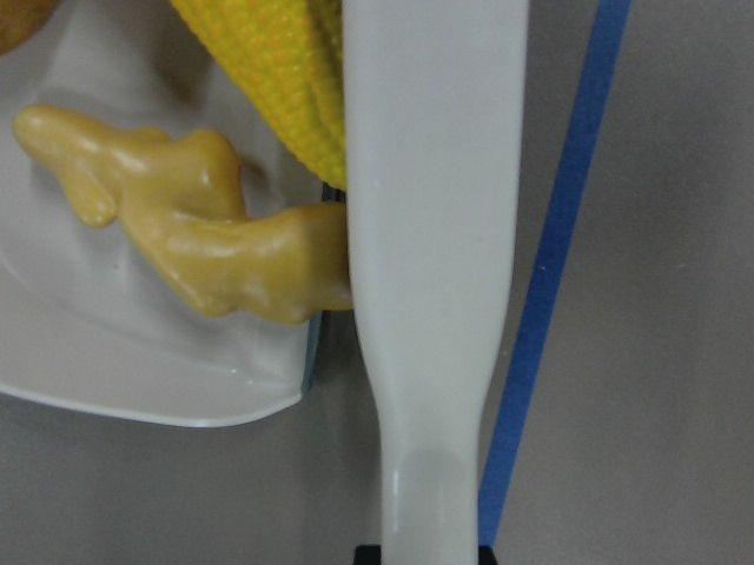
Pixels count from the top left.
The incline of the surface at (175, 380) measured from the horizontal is 67 deg.
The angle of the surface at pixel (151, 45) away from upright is 88 deg.
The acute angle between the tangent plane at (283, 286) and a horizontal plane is 17 deg.
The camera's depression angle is 78 deg.
